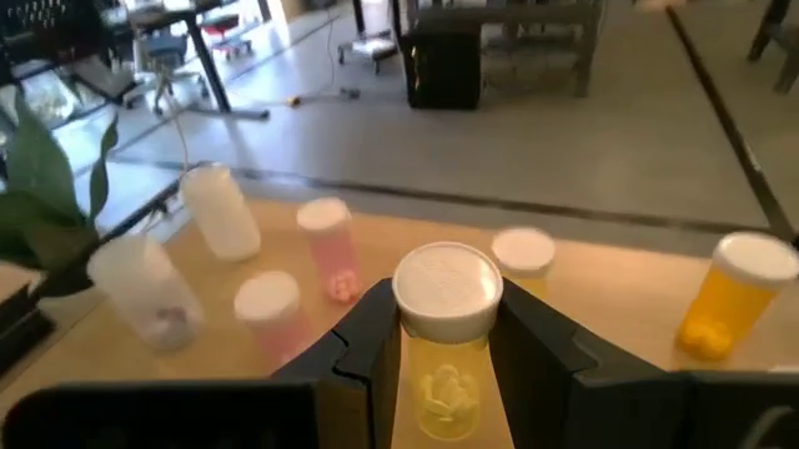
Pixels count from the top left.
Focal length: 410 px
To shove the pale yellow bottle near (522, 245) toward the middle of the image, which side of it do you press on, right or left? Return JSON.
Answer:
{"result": "right"}
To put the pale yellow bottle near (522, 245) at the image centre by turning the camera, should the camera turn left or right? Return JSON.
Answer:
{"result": "right"}
